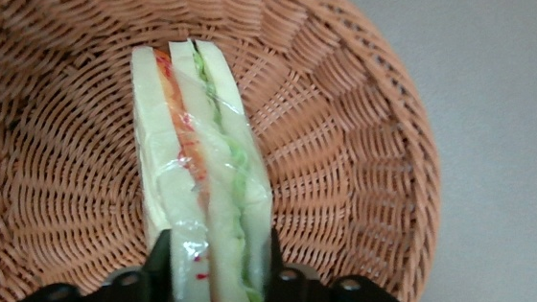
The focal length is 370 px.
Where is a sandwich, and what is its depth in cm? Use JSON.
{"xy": [206, 191], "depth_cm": 14.8}
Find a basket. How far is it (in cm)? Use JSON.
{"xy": [53, 21], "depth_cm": 19.7}
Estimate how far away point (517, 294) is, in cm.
27.5
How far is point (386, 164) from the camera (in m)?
0.214
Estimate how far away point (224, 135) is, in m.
0.161
